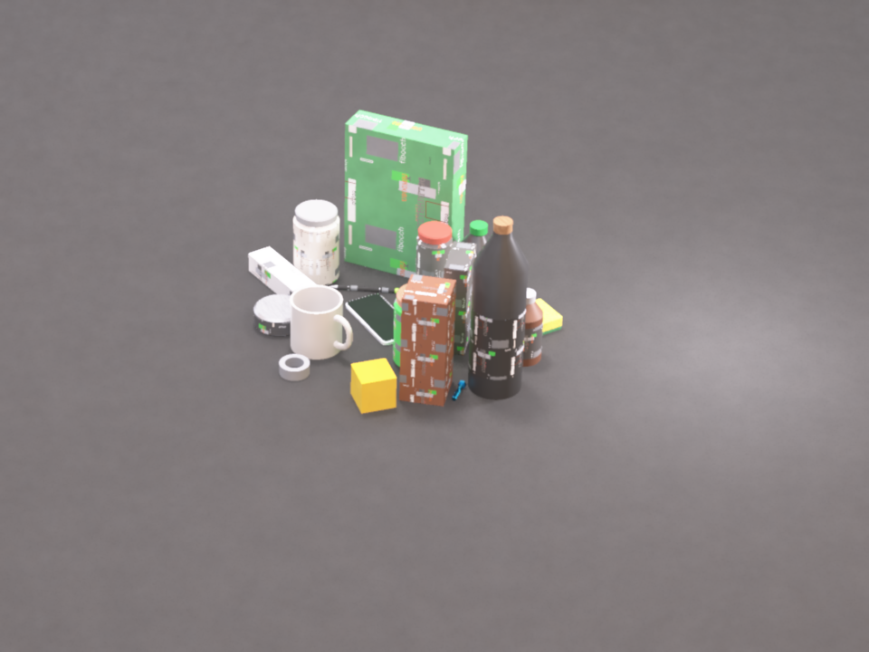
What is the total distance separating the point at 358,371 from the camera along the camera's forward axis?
346.9cm

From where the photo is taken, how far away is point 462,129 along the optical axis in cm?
428.7

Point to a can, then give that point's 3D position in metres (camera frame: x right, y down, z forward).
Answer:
(273, 315), at (-0.270, -0.018, 3.641)

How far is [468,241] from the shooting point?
145.38 inches

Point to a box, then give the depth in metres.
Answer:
[463, 278], 3.537 metres

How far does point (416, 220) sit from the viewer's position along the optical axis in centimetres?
374.8

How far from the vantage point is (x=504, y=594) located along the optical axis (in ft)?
10.209

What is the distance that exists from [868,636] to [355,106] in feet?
5.729

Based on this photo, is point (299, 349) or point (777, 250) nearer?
point (299, 349)

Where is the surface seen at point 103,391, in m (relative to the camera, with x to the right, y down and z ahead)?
(-0.535, 0.106, 3.503)

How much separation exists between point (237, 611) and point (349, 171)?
972mm

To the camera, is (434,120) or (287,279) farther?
(434,120)

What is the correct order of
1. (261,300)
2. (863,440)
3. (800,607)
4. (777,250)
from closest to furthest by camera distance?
1. (800,607)
2. (863,440)
3. (261,300)
4. (777,250)

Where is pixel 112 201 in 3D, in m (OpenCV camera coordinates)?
(-0.596, -0.231, 4.012)

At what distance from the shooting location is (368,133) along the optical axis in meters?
3.697

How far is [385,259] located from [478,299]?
42.8cm

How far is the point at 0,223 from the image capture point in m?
3.935

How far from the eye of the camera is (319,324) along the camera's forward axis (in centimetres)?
356.0

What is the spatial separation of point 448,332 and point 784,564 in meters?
0.651
